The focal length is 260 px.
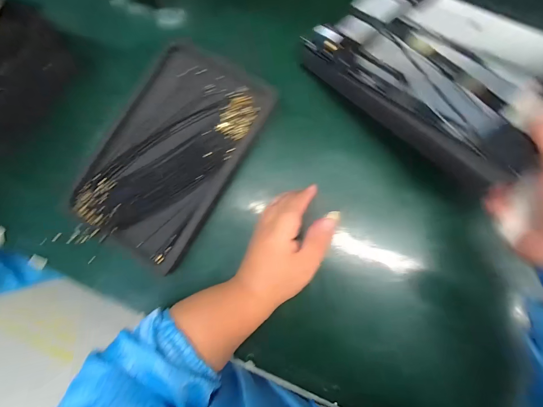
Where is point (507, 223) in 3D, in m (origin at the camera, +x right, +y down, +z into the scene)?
(0.195, 0.017, 0.216)

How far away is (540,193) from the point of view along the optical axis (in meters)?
0.20

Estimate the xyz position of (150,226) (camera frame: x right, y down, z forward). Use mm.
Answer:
(-141, 27, 303)

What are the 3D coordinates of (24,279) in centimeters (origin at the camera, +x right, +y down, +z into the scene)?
(-56.4, 17.4, 59.5)

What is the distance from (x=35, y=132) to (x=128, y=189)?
0.15m

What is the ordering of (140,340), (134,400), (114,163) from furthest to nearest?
(114,163)
(140,340)
(134,400)

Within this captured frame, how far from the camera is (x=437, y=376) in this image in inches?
10.89

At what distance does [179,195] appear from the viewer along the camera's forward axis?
307 mm

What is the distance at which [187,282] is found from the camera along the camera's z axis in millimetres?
295

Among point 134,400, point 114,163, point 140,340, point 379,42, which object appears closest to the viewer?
point 134,400

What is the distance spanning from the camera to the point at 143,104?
0.32 metres

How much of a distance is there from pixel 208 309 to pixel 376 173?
9.64 inches

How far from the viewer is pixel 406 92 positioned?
239 mm

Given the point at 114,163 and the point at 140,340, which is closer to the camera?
the point at 140,340

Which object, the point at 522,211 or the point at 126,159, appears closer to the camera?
the point at 522,211

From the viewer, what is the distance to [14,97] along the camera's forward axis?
0.30m

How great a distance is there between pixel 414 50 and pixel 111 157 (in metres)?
0.35

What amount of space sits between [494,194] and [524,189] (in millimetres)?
20

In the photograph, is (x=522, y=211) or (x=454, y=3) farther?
(x=454, y=3)

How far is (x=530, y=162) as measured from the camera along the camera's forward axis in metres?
0.20

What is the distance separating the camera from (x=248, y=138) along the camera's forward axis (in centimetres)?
30.0

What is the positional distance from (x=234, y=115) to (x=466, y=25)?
0.831 ft

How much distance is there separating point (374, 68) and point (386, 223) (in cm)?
18.1
